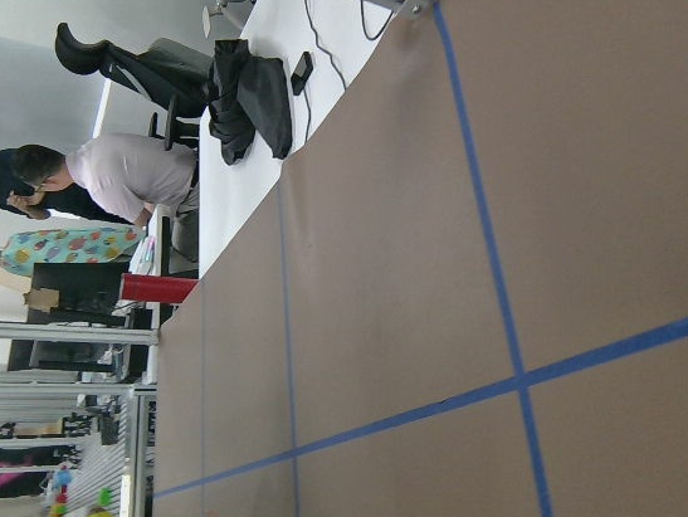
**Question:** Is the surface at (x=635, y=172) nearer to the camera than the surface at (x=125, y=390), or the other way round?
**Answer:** the surface at (x=635, y=172)

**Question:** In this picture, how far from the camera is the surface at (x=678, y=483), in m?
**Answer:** about 0.318 m

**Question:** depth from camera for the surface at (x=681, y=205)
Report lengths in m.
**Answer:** about 0.334 m

